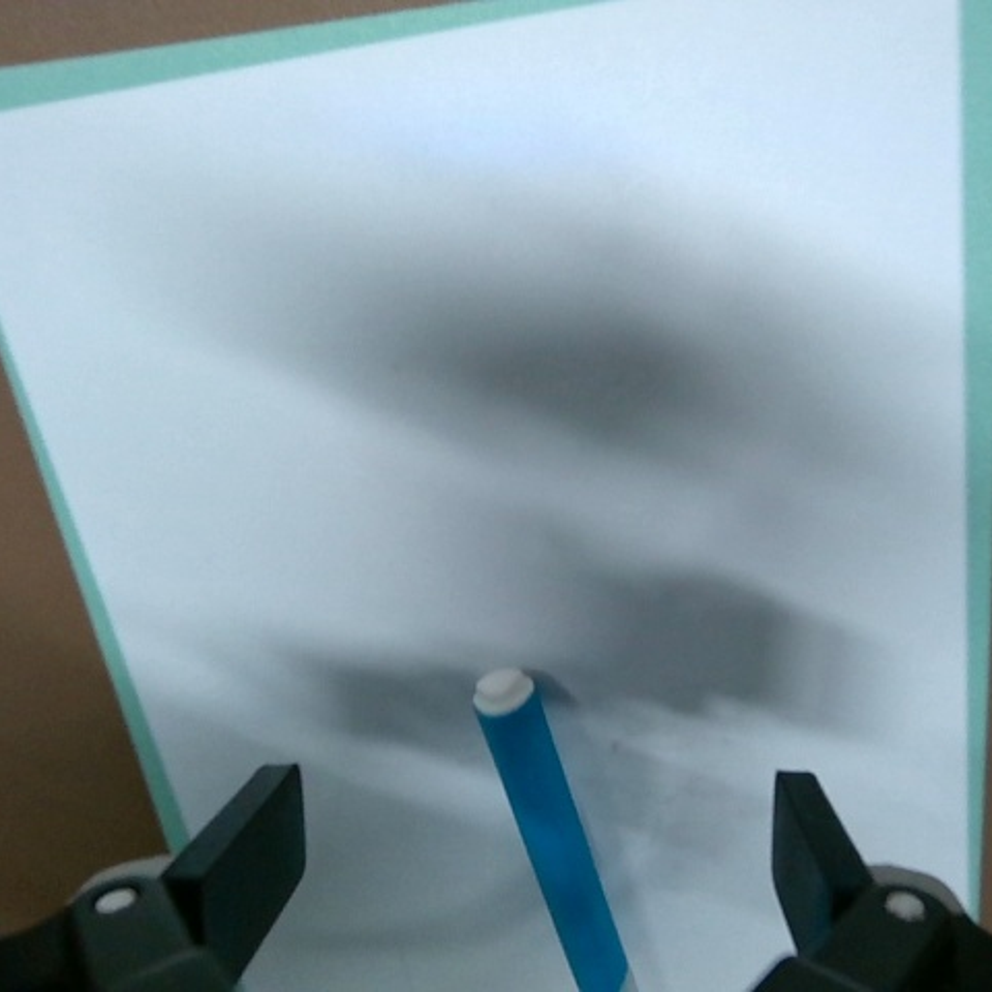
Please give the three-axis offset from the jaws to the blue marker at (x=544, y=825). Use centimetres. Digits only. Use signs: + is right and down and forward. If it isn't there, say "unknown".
-0.2, 2.5, 3.2
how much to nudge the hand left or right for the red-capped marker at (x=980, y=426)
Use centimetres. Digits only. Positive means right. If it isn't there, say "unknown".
unknown
